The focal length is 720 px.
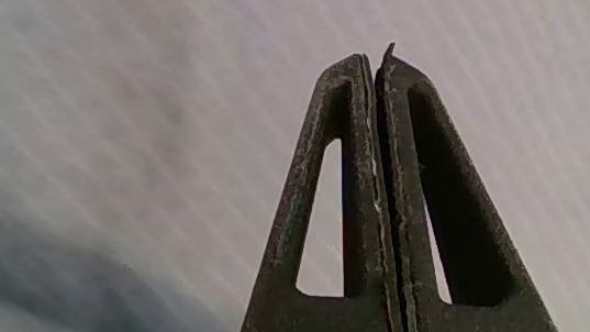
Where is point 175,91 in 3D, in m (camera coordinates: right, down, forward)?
(-0.030, -0.019, 0.177)

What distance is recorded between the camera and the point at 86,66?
168 mm

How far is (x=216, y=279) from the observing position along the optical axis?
19.0 cm

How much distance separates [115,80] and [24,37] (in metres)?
0.023

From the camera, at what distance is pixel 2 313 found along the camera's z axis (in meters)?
0.175

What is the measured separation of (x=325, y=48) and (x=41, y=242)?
87 mm

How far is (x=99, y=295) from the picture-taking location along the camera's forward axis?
7.14 inches

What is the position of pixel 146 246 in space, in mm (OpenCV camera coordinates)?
(-37, 20, 181)

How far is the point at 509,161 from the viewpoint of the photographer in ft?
0.764

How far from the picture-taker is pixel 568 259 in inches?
10.17

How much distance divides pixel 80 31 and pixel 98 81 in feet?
0.041

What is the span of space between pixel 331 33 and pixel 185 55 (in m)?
0.041

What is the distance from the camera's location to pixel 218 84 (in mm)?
180

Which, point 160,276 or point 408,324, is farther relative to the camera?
point 160,276

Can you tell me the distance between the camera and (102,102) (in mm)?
171

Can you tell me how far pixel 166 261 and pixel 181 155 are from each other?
0.027 m

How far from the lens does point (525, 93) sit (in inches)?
8.92

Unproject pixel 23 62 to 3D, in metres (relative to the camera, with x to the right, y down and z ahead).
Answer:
(-0.063, -0.024, 0.164)

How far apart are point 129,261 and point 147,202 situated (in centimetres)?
1.5

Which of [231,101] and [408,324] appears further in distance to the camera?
[231,101]
